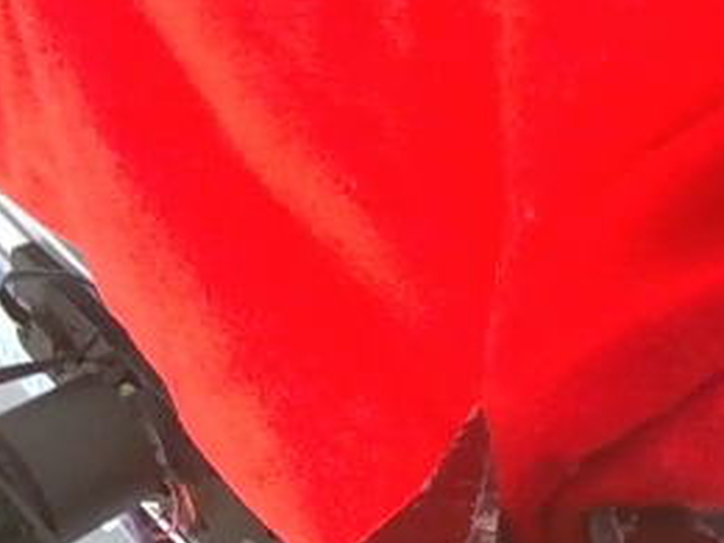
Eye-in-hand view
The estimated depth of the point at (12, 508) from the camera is 44.5 cm.
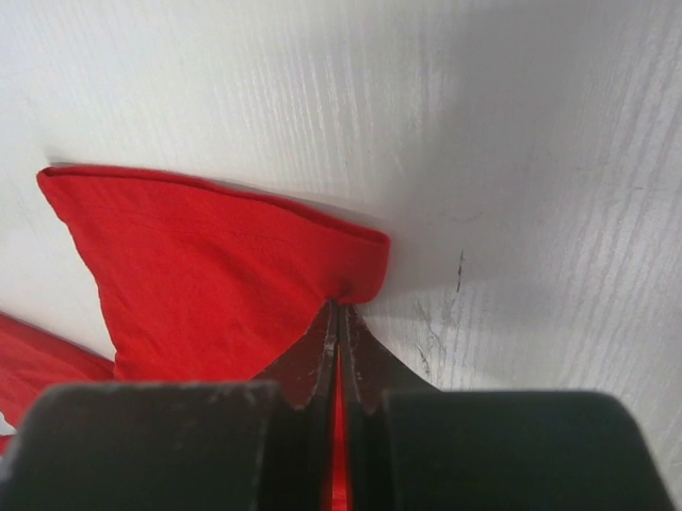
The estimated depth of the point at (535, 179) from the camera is 10.0 cm.
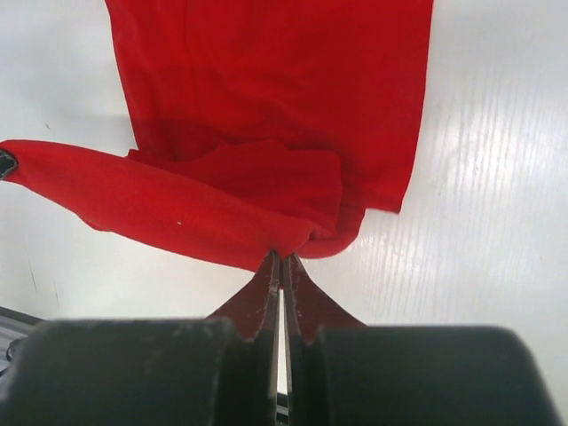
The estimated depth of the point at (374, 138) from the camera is 26.8 cm.
